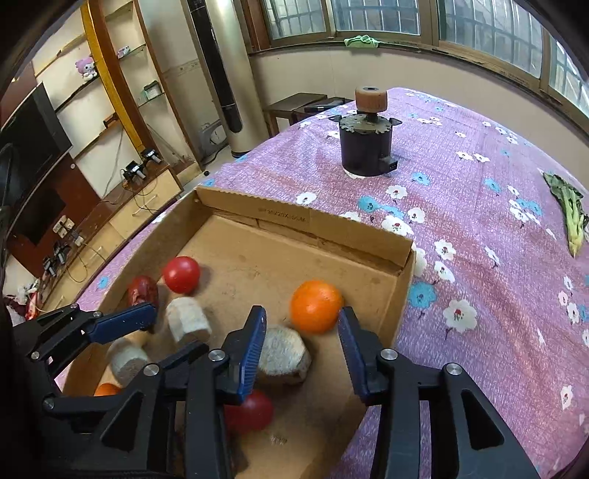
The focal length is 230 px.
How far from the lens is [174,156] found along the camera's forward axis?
161.9 cm

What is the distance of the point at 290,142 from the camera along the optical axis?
276mm

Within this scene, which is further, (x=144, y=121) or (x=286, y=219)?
(x=144, y=121)

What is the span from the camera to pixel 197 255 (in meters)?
0.196

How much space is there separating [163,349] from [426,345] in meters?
0.194

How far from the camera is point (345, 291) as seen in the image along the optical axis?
0.509ft

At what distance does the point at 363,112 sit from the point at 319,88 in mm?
1396

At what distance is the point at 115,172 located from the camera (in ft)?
4.322

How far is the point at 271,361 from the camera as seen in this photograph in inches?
4.42

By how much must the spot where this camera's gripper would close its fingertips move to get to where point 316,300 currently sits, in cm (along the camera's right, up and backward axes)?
(0.8, 1.0, 0.1)

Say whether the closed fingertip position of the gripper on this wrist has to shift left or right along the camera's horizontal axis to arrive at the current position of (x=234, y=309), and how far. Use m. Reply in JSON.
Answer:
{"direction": "left", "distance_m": 0.050}

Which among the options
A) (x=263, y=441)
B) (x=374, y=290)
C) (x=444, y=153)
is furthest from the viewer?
(x=444, y=153)

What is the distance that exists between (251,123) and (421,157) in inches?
68.27

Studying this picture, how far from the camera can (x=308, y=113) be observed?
3.487 ft

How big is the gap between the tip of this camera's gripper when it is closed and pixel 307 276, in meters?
0.042

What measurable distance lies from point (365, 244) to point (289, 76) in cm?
172.6

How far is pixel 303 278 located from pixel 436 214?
132mm

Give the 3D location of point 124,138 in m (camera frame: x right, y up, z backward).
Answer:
(-1.398, 0.915, -1.218)

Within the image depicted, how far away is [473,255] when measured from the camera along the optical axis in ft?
0.475

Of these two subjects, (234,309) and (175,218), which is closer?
(234,309)

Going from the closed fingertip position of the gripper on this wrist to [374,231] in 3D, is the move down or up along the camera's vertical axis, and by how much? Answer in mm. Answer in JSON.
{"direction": "up", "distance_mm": 50}

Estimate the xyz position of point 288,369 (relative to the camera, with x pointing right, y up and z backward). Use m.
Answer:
(-0.006, -0.061, -0.109)

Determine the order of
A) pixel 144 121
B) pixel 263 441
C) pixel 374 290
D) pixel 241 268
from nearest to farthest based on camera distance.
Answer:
pixel 263 441 → pixel 374 290 → pixel 241 268 → pixel 144 121

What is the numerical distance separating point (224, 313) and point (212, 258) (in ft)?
0.182

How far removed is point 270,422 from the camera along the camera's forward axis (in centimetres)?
10.1

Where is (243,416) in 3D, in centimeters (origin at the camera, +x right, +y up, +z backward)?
(-3.0, -8.5, -9.4)

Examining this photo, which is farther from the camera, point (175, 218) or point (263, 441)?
point (175, 218)
